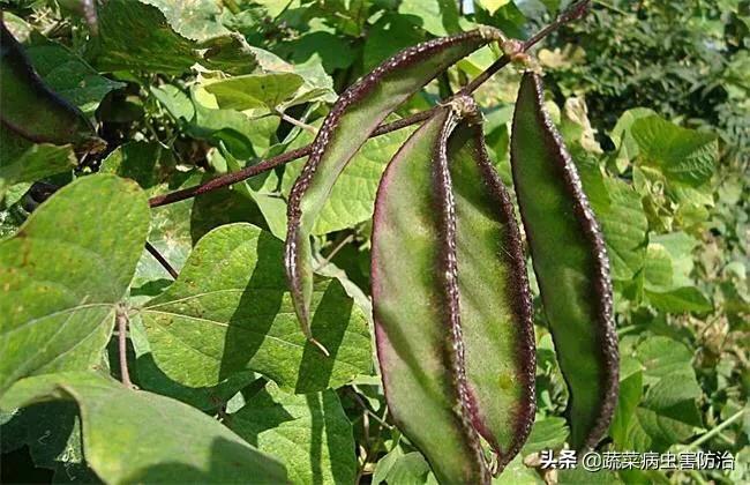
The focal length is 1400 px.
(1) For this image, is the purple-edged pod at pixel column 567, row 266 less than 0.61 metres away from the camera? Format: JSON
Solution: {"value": true}
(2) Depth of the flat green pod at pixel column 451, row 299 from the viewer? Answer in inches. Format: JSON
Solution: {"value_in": 14.4}
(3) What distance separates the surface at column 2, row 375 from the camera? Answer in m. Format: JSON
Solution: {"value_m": 0.344}
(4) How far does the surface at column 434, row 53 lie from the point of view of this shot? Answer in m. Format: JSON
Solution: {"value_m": 0.377}
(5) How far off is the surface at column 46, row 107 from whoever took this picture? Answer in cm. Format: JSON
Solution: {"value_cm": 40.0}
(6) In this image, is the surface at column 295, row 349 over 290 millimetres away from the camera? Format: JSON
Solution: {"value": true}
